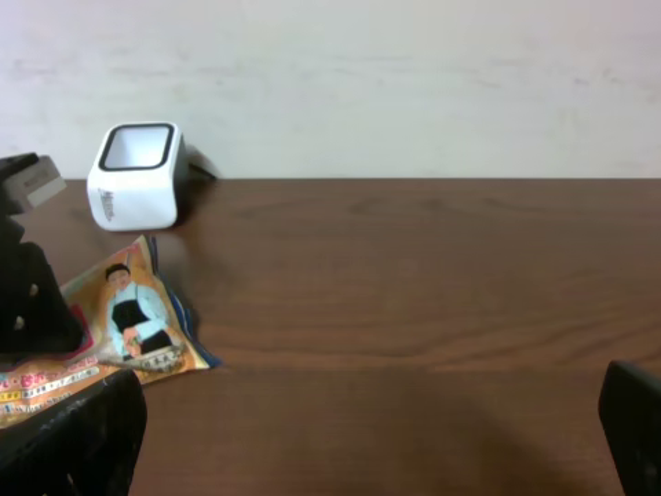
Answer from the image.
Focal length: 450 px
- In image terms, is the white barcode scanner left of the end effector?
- Yes.
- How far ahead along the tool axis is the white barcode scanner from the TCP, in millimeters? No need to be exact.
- Approximately 376 mm.
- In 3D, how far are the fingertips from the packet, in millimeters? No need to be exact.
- Approximately 268 mm.
